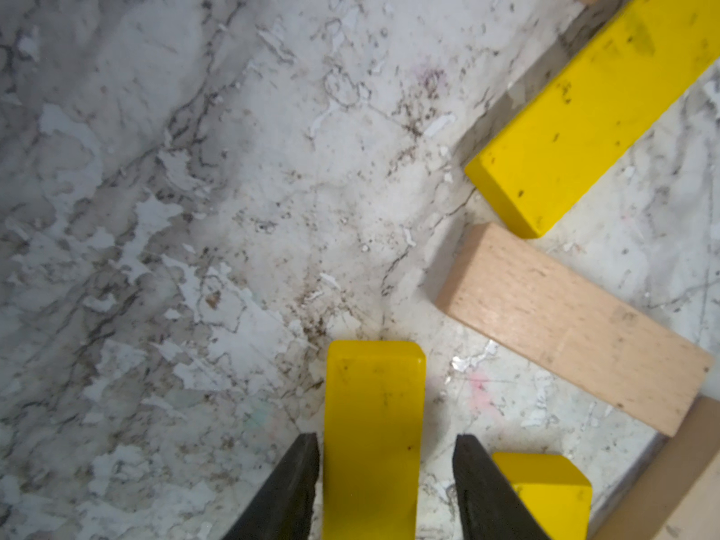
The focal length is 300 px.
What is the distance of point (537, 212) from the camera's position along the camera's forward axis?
8.6cm

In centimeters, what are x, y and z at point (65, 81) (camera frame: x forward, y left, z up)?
(9.7, 8.6, 5.2)

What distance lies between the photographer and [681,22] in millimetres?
82

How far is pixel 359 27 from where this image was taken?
0.10 metres

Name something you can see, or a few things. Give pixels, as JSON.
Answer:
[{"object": "flat yellow wooden bar", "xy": [371, 402]}]

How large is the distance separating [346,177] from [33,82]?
0.09 metres

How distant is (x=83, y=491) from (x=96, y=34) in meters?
0.14

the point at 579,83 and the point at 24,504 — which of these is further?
the point at 24,504

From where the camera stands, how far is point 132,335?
103 mm

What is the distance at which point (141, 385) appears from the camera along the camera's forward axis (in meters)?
0.10

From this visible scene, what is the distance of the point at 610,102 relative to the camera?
84 millimetres

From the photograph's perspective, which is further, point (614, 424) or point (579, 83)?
point (614, 424)

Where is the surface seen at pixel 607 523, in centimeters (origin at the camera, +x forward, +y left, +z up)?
(10.8, -9.6, -9.2)

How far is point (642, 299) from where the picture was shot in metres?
0.10

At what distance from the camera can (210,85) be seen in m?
0.10

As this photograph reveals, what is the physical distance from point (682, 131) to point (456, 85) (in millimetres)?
83

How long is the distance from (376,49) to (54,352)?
13.6 centimetres
